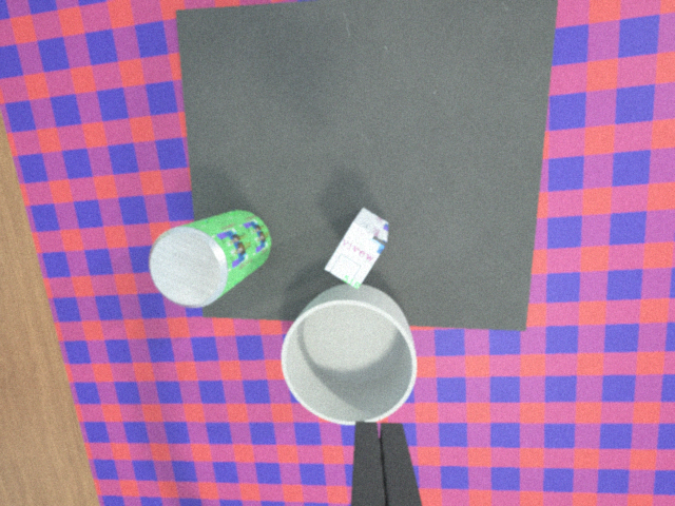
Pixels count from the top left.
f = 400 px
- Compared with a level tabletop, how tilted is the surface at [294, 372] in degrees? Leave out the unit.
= 88
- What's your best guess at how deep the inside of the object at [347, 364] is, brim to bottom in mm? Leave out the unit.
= 64
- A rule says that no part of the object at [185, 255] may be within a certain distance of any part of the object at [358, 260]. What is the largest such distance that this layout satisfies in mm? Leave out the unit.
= 74
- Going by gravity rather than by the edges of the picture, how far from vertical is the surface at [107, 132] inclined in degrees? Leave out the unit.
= 90
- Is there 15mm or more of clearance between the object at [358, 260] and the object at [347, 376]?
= Yes.
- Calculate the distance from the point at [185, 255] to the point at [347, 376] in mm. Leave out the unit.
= 231
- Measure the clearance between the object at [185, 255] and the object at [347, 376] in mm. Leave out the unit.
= 62
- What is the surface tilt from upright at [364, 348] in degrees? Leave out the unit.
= 90
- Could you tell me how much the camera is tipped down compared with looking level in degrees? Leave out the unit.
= 75
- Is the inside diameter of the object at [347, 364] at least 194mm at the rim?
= No.
